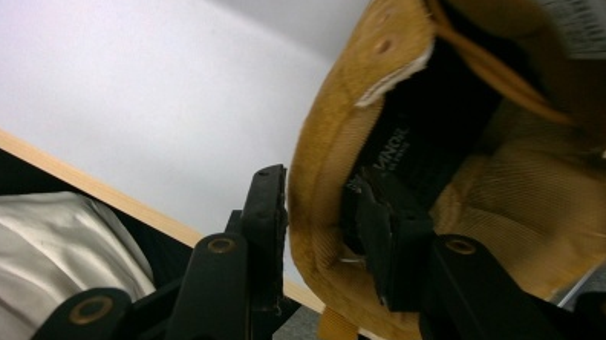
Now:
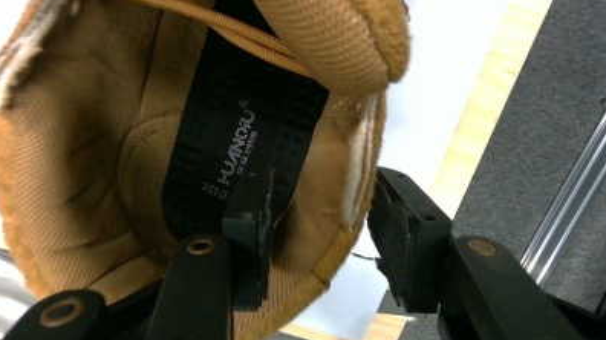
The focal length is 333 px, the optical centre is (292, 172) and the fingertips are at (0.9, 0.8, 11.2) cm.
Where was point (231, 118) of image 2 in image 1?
[386, 127]
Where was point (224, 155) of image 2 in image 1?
[374, 159]
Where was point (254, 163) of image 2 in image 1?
[399, 171]
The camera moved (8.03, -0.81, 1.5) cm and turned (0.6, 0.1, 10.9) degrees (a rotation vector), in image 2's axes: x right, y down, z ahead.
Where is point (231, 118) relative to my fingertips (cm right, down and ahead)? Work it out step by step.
Same point in image 1: (386, 127)
Lens distortion: small
With the camera's turn undone = (386, 127) rotated by (-0.6, -0.1, -10.9) degrees = (375, 114)
Disparity in x = 375 - 231 = 144 px
Pixels from centre = 375 - 292 = 83 px
Depth = (focal length · move right - pixels from centre · move ahead) / disparity = (333 · 8.03 - 83 · 1.5) / 144 = (2673.99 - 124.5) / 144 = 2549.49 / 144 = 17.7 cm
Right of the camera = (x - centre x) · depth / focal length = (231 - 292) · 17.7 / 333 = -3.2 cm
Down from the camera = (y - centre y) · depth / focal length = (118 - 172) · 17.7 / 333 = -2.9 cm
Offset = (right, down, depth) - fingertips = (-3.2, -2.9, 17.7) - (0.9, 0.8, 11.2) = (-4.1, -3.7, 6.5) cm
Would the fingertips close on that exact spot? no
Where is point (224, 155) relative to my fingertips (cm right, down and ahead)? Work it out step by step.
Same point in image 1: (374, 159)
Lens distortion: small
With the camera's turn undone = (374, 159) rotated by (-0.6, -0.1, -10.9) degrees = (370, 147)
Disparity in x = 370 - 224 = 146 px
Pixels from centre = 370 - 292 = 78 px
Depth = (focal length · move right - pixels from centre · move ahead) / disparity = (333 · 8.03 - 78 · 1.5) / 146 = (2673.99 - 117) / 146 = 2556.99 / 146 = 17.5 cm
Right of the camera = (x - centre x) · depth / focal length = (224 - 292) · 17.5 / 333 = -3.6 cm
Down from the camera = (y - centre y) · depth / focal length = (155 - 172) · 17.5 / 333 = -0.9 cm
Offset = (right, down, depth) - fingertips = (-3.6, -0.9, 17.5) - (0.9, 0.8, 11.2) = (-4.5, -1.7, 6.3) cm
Would the fingertips close on that exact spot? no
